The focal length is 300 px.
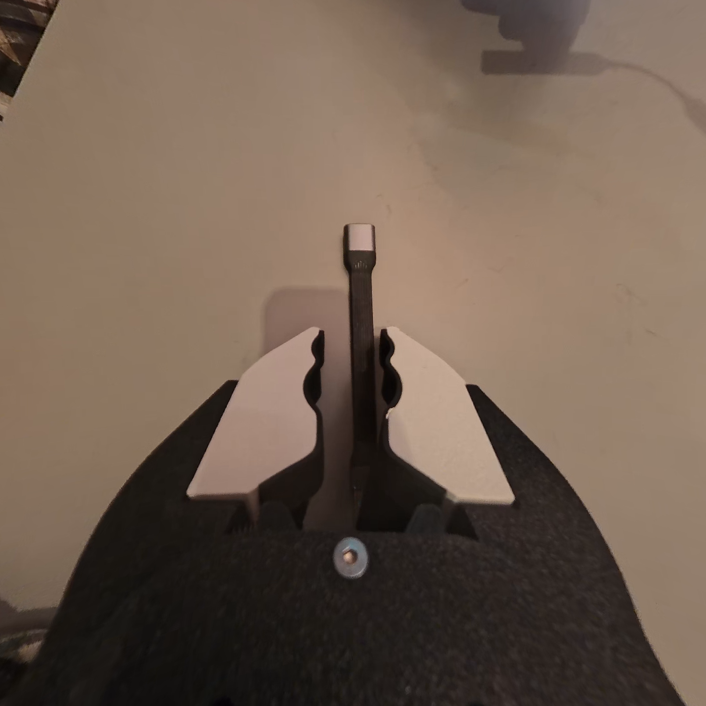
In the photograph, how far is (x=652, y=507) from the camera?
0.147m

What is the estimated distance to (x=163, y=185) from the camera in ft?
0.505

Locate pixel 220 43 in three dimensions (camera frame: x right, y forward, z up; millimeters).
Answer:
(-76, 169, 177)

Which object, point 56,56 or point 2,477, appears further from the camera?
point 56,56

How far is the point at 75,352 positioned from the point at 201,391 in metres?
0.061

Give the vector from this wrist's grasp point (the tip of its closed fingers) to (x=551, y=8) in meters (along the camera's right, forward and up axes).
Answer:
(0.129, 0.050, 0.215)

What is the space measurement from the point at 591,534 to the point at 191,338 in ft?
0.512

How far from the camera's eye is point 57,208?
14.7cm

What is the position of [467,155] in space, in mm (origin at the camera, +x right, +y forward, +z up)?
(66, 171, 114)

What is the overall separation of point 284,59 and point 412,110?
0.079 m

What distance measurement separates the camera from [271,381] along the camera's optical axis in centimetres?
9.3

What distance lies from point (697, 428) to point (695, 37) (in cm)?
26.0

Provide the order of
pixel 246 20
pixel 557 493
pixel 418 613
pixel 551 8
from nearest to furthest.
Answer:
pixel 418 613, pixel 557 493, pixel 246 20, pixel 551 8

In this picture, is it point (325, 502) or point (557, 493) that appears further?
point (325, 502)

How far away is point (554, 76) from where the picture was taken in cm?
18.5

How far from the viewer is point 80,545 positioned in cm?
12.5

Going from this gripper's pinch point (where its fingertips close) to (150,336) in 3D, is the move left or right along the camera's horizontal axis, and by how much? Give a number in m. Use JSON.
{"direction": "left", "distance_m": 0.097}

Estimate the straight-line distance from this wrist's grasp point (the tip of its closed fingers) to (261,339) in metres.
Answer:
0.045

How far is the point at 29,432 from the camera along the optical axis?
0.428 ft

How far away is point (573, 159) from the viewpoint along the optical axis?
0.176m

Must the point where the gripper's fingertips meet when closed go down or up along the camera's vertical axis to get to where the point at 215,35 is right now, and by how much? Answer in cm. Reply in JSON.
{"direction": "up", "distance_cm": 17.3}

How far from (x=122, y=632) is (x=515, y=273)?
0.622ft

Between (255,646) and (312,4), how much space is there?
0.938 ft

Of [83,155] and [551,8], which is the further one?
[551,8]

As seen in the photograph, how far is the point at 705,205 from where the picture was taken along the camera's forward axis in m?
0.178

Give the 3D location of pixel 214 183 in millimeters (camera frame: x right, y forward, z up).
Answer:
(-73, 156, 89)

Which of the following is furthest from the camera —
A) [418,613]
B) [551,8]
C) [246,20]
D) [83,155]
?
[551,8]
